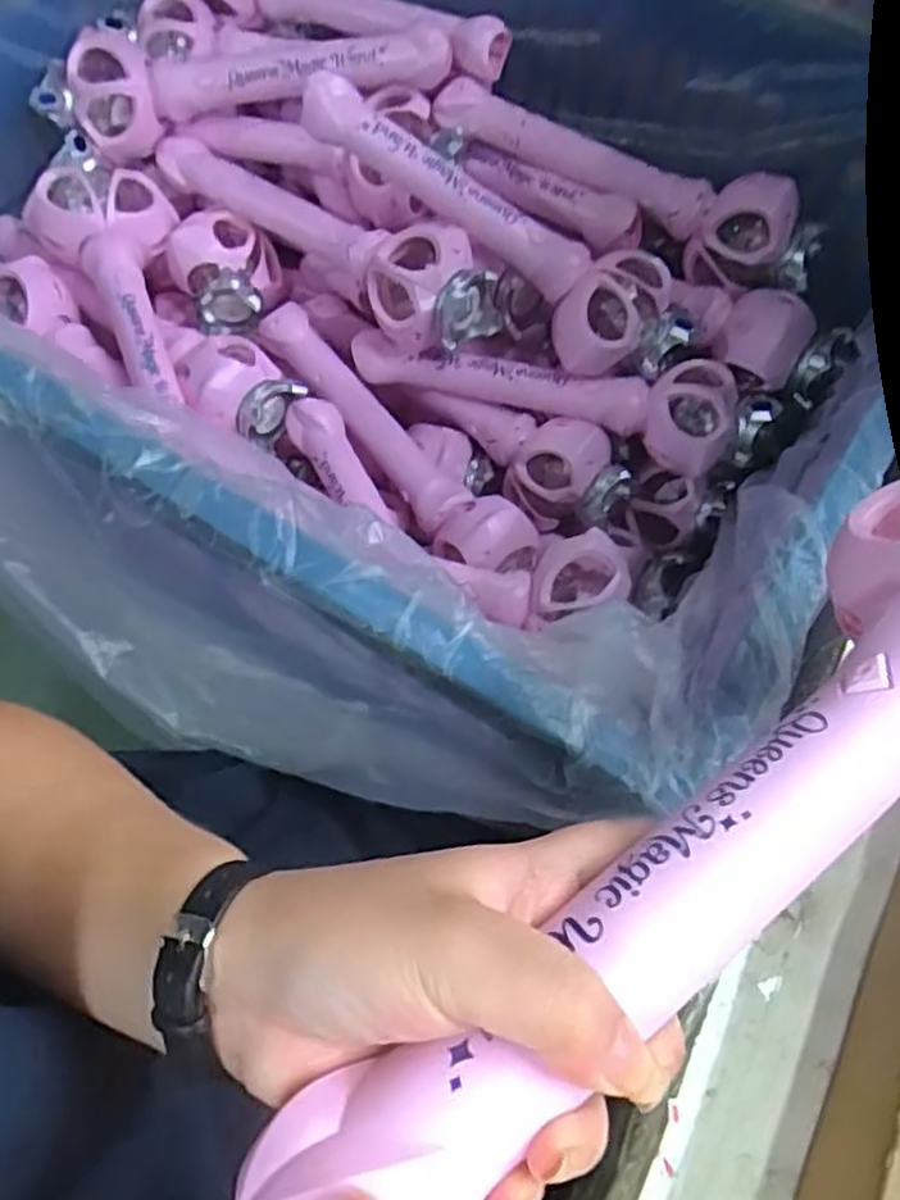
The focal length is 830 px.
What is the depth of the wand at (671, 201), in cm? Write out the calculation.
Opposite edges: (443, 128), (807, 243)
Real size ≈ 34.4 cm
Size in pixels = √((807 − 443)² + (243 − 128)²) = 382 px
Depth = focal length × real size ÷ size in pixels = 830 × 34.4 ÷ 382 = 74.7 cm
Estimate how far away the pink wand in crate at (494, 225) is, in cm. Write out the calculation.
Opposite edges: (316, 73), (625, 359)
Real size ≈ 35.6 cm
Size in pixels = √((625 − 316)² + (359 − 73)²) = 421 px
Depth = focal length × real size ÷ size in pixels = 830 × 35.6 ÷ 421 = 70.2 cm
